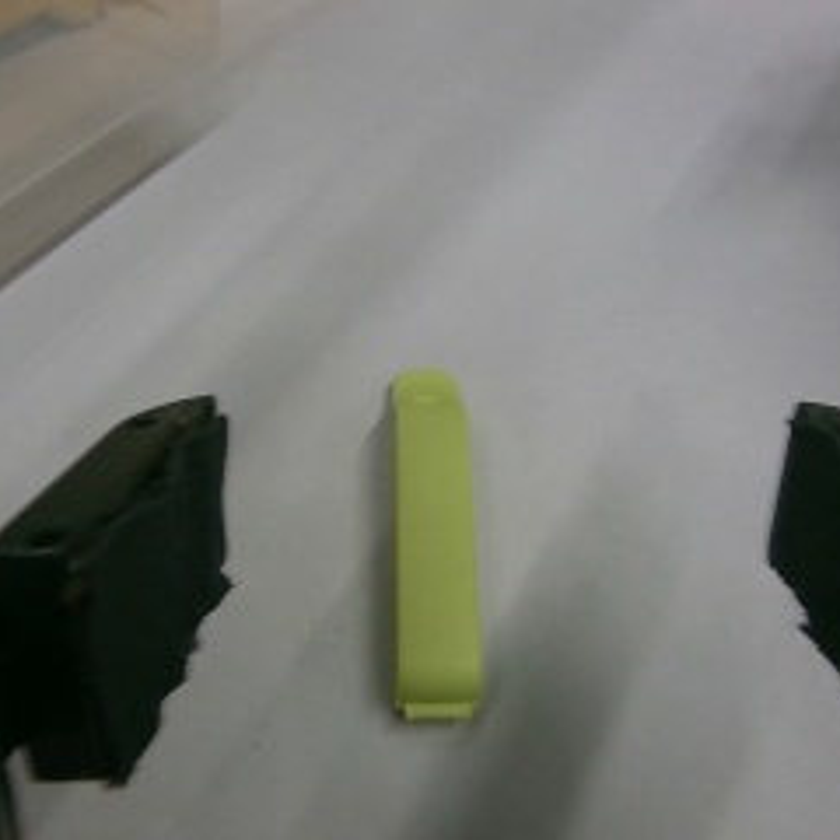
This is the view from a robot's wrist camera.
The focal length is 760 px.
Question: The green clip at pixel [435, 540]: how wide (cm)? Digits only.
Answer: 1.3

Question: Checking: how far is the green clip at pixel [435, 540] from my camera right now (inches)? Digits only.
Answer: 5.0

